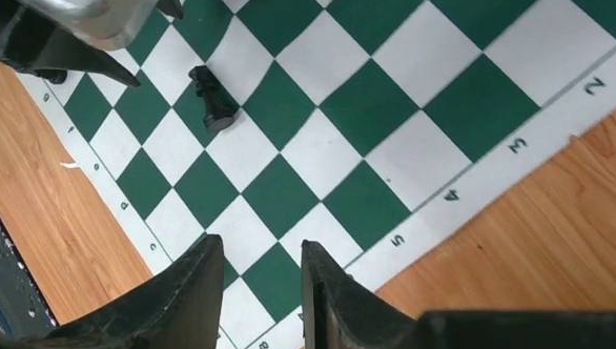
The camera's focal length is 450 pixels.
From the viewpoint of this photo, the point at column 202, row 35 is 27.5 cm away.
Along the camera's viewing axis, the point at column 342, row 72 is 24.2 cm out.
Depth-wise, of the point at column 566, row 209 and the point at column 142, row 323, the nearer is the point at column 142, row 323.
The camera is separated from the point at column 245, row 314 by 28.1 cm.
The point at column 77, row 259 sits 34.1 cm from the camera.
Measured from the camera, the point at column 129, row 279 is 32.0 cm away.
